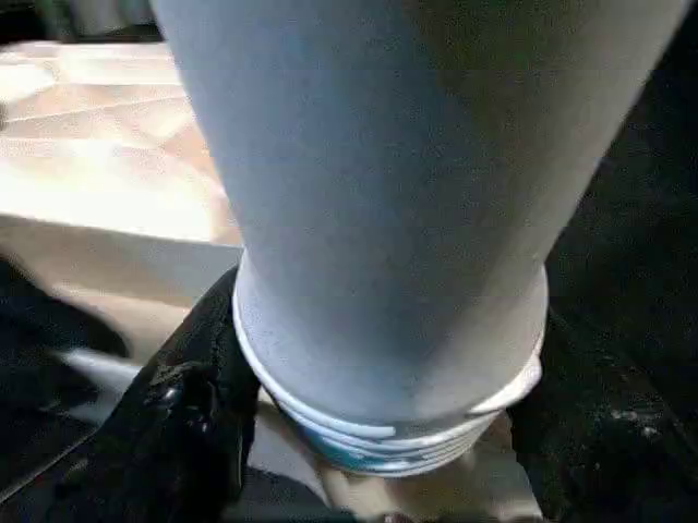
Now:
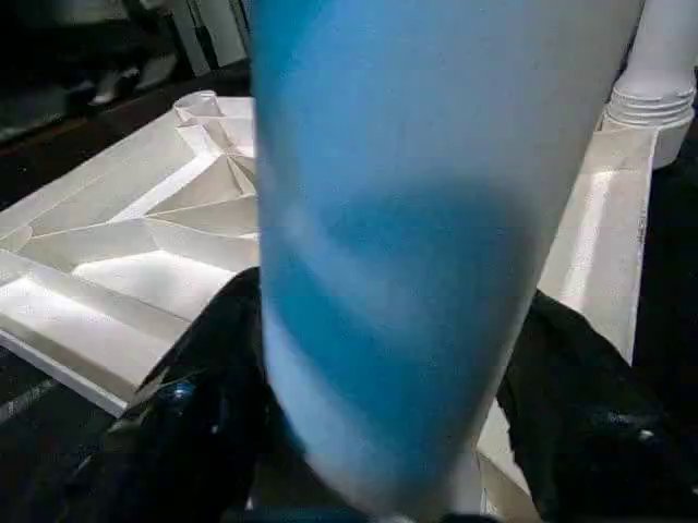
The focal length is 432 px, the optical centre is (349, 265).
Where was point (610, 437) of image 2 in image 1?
on the gripper
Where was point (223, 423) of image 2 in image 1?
on the gripper
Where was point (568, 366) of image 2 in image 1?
on the gripper
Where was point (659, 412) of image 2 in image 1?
on the gripper
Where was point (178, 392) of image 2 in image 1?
on the gripper
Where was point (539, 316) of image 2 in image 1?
on the gripper
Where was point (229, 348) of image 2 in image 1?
on the gripper
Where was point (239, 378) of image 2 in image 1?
on the gripper
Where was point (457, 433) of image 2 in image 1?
on the gripper
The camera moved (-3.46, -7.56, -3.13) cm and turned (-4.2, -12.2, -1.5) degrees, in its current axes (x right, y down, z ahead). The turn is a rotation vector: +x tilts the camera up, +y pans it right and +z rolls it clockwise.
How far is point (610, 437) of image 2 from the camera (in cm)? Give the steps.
Match in image 1: it moves with the camera, so can't triangulate
Depth ≈ 6.0 cm
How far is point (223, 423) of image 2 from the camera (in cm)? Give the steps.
Match in image 1: it moves with the camera, so can't triangulate
Depth ≈ 6.5 cm
